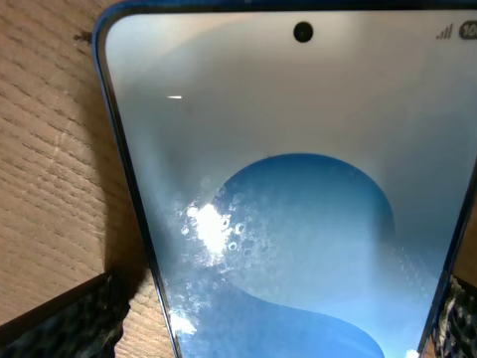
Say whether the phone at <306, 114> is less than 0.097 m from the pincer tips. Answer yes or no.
yes
